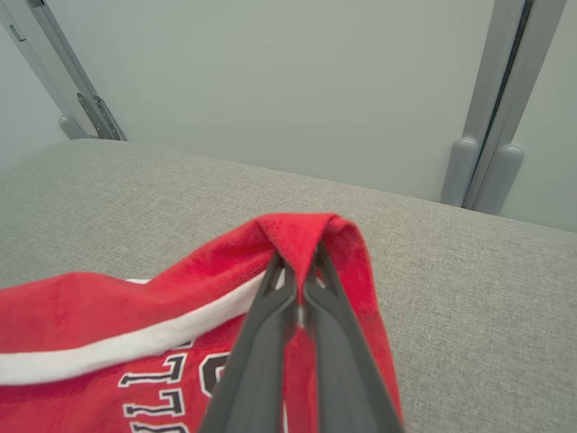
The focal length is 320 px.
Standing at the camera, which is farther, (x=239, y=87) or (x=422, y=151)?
(x=239, y=87)

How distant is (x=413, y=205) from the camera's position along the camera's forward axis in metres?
0.28

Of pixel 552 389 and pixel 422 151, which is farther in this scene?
pixel 422 151

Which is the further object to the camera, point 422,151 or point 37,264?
point 422,151

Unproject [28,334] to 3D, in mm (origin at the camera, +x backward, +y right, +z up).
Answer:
(-143, -119, -54)

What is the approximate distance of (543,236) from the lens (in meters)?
0.24

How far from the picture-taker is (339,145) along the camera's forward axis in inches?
26.13

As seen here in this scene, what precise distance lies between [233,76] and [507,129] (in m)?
0.51

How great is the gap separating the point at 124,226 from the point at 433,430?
280 mm

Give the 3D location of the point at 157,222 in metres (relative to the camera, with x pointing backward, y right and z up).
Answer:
(-0.292, -0.118, -0.006)

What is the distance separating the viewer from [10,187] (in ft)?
1.30

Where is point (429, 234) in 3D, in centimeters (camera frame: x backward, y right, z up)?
(-25.0, 11.0, -1.4)

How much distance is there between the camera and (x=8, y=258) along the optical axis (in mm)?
287

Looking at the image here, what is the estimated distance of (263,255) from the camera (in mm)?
117

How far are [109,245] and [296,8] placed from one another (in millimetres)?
470

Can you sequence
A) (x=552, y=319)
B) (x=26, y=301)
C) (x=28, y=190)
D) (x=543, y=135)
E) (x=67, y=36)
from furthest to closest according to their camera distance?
(x=67, y=36), (x=543, y=135), (x=28, y=190), (x=552, y=319), (x=26, y=301)

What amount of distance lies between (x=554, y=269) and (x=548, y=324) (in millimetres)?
49

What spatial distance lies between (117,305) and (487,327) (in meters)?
0.20

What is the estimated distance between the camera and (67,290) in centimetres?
15.1

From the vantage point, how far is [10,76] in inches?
28.43

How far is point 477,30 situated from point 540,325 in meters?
0.42

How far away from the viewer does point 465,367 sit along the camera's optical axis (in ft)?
0.56

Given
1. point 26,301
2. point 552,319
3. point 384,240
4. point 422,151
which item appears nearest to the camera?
point 26,301
